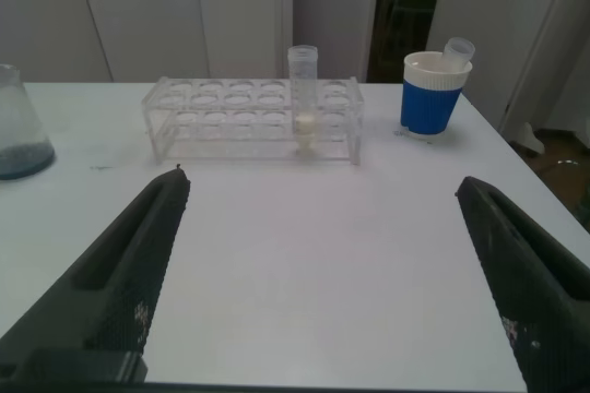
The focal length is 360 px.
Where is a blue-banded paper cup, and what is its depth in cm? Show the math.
Position in the image: (433, 86)
Opposite edges: (433, 135), (438, 52)
Apparent span = √((438 - 433)² + (135 - 52)²) = 83 px
True span ≈ 10.3 cm
Distance = focal length · true span / apparent span = 360 · 10.3 / 83 = 44.7 cm
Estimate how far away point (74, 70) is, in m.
1.328
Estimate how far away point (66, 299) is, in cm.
7.1
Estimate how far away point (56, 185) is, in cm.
38.6
